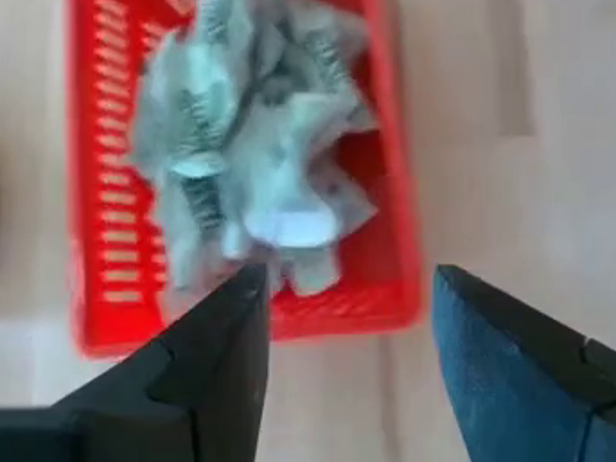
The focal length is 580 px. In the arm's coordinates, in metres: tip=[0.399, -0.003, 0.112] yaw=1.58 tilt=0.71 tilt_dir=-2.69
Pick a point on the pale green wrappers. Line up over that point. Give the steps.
Pale green wrappers: at (241, 112)
Spot straight below the gripper: (399, 308)
Gap right in the image ≈ -0.053 m
Gap up in the image ≈ 0.069 m
Image right, in the arm's axes = (cos(yaw), sin(yaw)) = (cos(1.58), sin(1.58)) = (-0.009, 1.000)
Image up, in the arm's axes = (-sin(yaw), cos(yaw)) = (-1.000, -0.009)
Move = gap right × image right + gap up × image up = -0.053 × (-0.009, 1.000) + 0.069 × (-1.000, -0.009) = (-0.069, -0.054) m
Target = tip + move = (0.399, -0.003) + (-0.069, -0.054) = (0.330, -0.057) m
Length of the move = √((-0.069)² + (-0.054)²) = 0.088 m
Lined up already (within 0.02 m)? 0.088 ≥ 0.02, so no
